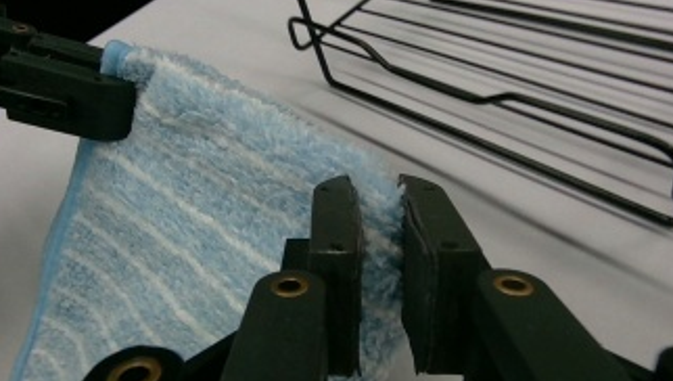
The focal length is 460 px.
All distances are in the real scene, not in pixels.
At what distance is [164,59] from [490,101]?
0.525ft

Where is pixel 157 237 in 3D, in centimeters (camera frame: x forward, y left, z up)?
(15.2, 6.0, -1.6)

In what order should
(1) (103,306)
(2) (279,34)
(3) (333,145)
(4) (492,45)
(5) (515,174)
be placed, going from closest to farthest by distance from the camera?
(3) (333,145), (1) (103,306), (5) (515,174), (4) (492,45), (2) (279,34)

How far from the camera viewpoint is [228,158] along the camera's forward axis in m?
0.139

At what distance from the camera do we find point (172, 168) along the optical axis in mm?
152

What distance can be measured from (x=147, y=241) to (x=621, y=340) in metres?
0.165

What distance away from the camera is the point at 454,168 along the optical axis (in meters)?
0.221

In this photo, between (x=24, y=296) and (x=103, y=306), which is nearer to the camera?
(x=103, y=306)

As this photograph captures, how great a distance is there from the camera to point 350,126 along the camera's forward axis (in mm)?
258

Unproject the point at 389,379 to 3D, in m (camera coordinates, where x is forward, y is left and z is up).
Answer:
(0.166, -0.019, -0.069)

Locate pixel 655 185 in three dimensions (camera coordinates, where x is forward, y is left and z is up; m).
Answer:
(0.188, -0.133, 0.002)

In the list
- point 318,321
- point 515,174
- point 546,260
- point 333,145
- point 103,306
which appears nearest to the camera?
point 318,321

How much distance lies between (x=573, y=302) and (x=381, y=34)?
0.214 meters

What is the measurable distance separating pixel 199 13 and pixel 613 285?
386 millimetres

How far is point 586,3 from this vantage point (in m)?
0.277

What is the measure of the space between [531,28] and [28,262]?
0.325 m

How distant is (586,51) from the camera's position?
9.82 inches

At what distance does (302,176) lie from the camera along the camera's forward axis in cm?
12.4

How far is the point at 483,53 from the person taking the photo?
27.1cm

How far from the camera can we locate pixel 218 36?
1.217ft

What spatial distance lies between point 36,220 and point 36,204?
0.056 feet

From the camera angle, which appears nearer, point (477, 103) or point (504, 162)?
point (504, 162)
